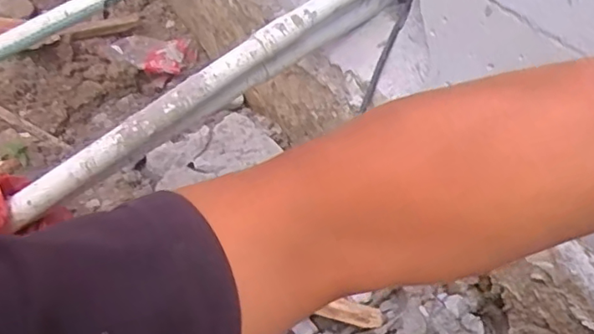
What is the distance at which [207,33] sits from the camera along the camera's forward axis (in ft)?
3.68

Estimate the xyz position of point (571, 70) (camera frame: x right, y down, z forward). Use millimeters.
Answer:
(105, -37, 224)

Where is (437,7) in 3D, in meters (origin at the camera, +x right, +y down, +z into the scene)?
(0.147, -0.165, 0.605)

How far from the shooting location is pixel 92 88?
1086mm

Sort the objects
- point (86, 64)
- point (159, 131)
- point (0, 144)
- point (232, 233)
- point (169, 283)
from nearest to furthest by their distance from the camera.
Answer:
point (169, 283)
point (232, 233)
point (159, 131)
point (0, 144)
point (86, 64)

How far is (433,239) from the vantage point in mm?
245

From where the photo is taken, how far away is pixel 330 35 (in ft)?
2.53

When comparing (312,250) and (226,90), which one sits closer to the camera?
(312,250)

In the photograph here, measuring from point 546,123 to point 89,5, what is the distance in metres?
0.50

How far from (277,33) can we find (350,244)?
485 millimetres

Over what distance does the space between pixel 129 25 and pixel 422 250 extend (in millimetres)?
1114

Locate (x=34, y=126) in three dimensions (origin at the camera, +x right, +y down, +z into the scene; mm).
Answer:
(-482, -74, 1061)

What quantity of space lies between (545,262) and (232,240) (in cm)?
47.5

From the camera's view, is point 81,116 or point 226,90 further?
point 81,116

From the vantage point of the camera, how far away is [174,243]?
225 millimetres

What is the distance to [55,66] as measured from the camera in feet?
3.84

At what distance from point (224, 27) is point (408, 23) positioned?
1.425 ft

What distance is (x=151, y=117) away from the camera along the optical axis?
2.096 ft

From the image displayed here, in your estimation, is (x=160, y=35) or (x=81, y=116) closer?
(x=81, y=116)

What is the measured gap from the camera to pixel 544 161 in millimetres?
219

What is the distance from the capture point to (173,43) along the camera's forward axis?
1167 millimetres

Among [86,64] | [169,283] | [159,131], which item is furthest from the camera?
[86,64]
